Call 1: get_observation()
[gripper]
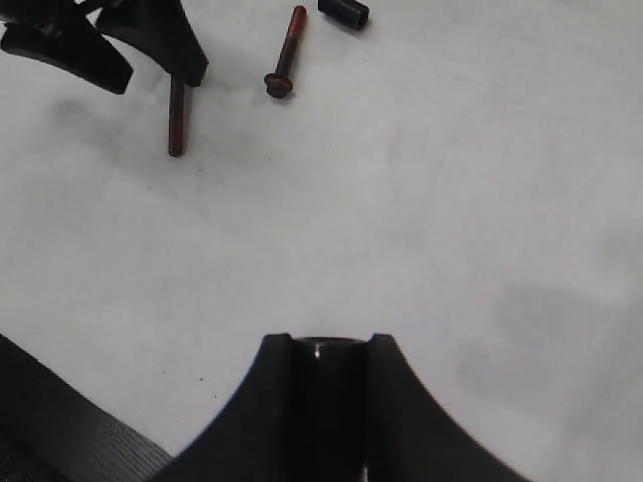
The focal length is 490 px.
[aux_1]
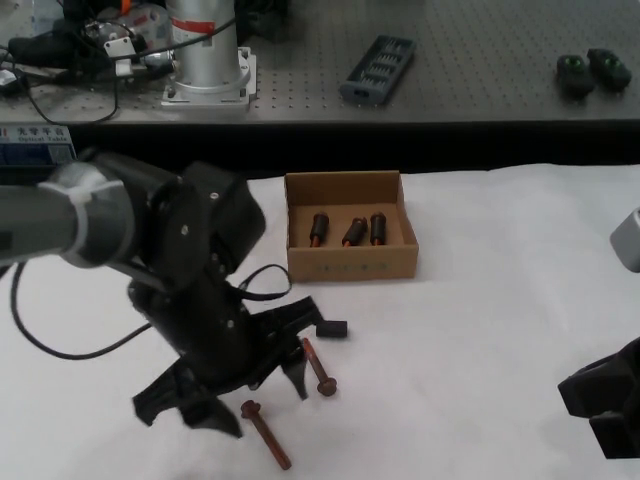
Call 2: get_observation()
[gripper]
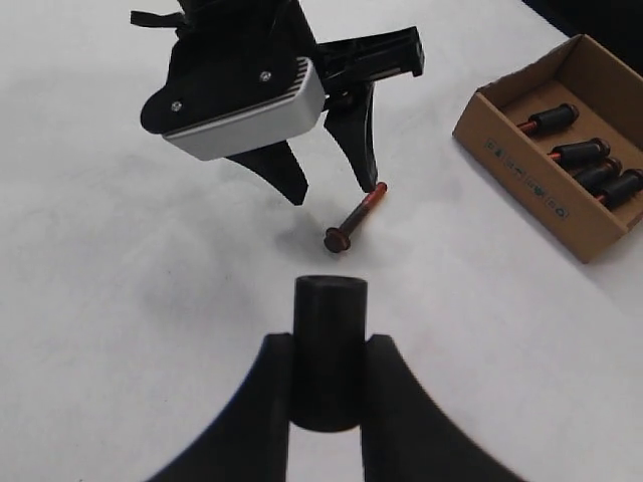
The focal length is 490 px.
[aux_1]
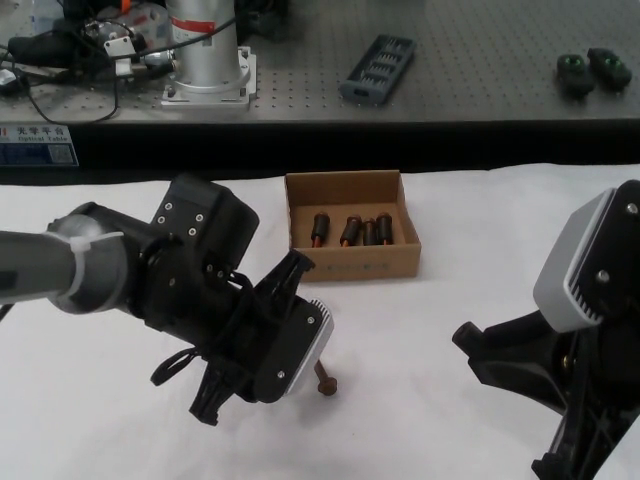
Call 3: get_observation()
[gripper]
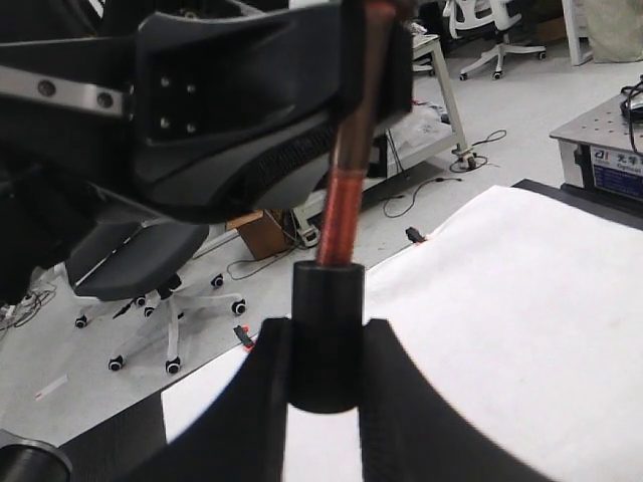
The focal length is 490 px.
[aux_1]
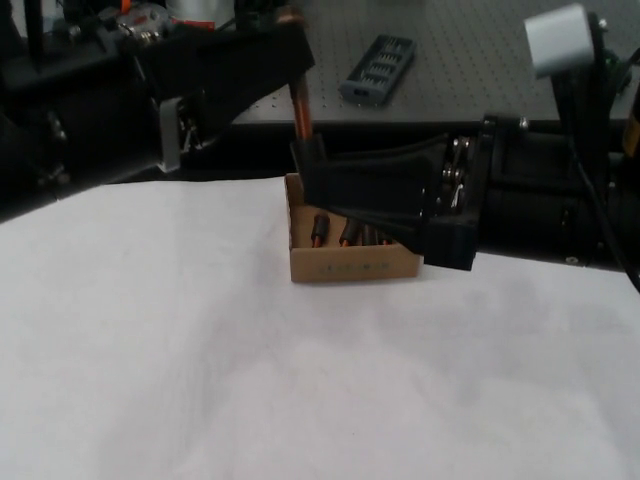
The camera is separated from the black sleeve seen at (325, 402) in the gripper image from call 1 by 10.3 cm.
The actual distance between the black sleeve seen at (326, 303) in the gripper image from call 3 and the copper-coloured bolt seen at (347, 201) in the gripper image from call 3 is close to 2.5 cm.
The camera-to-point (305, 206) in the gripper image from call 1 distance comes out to 31.2 cm.
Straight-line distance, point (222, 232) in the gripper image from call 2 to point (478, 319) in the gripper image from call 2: 18.1 cm.
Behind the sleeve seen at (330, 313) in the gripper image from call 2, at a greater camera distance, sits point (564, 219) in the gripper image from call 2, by 24.3 cm.
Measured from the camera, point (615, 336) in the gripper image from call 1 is 26.9 cm away.
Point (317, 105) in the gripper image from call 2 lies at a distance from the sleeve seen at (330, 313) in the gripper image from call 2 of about 11.0 cm.
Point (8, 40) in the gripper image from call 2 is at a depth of 39.9 cm.
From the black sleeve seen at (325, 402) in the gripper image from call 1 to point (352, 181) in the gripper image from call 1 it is 21.8 cm.
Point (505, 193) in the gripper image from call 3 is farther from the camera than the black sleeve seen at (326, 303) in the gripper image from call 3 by 60.5 cm.
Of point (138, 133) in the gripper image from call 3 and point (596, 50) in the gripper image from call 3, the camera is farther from point (596, 50) in the gripper image from call 3.
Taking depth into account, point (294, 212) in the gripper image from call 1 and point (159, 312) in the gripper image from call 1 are 10.6 cm apart.
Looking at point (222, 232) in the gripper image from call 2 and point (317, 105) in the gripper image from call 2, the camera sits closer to point (317, 105) in the gripper image from call 2.
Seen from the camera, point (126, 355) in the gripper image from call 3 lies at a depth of 215.6 cm.
